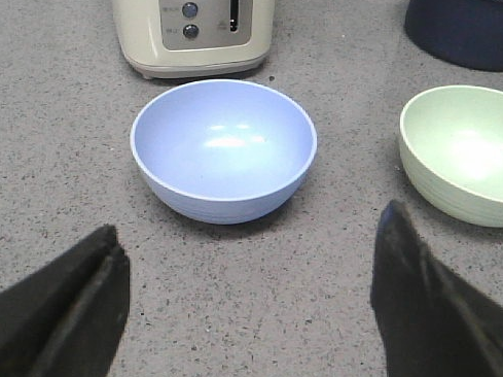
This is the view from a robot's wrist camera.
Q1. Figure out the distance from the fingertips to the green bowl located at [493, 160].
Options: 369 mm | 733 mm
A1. 369 mm

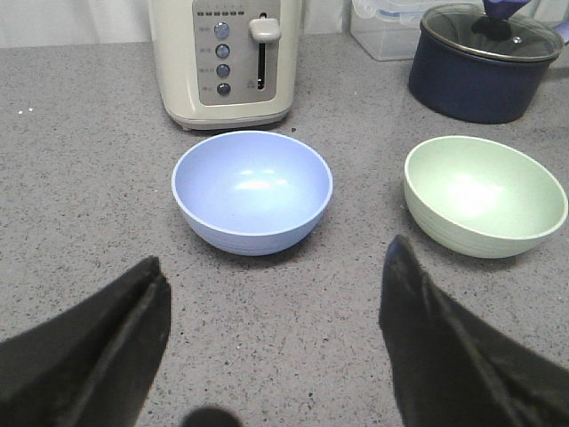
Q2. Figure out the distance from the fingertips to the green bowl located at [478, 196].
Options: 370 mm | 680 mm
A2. 370 mm

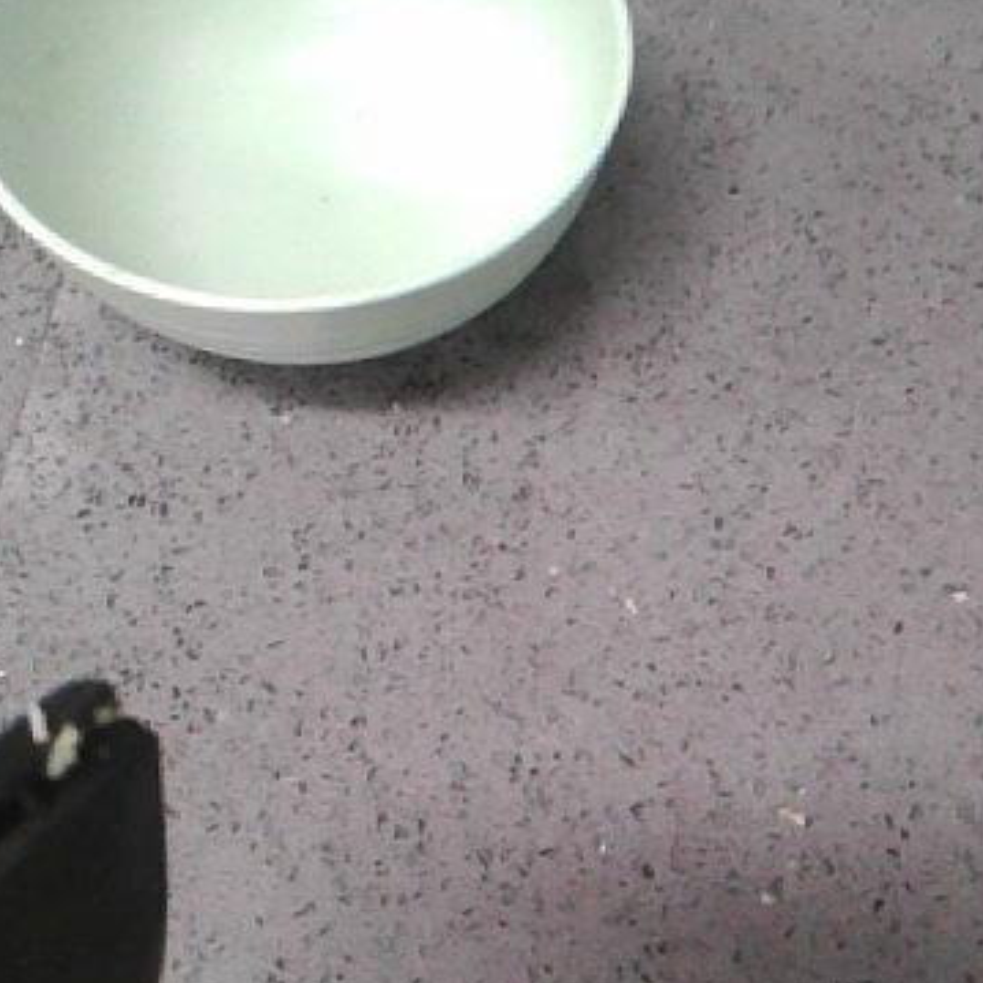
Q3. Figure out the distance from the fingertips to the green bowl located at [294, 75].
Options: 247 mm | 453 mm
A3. 247 mm

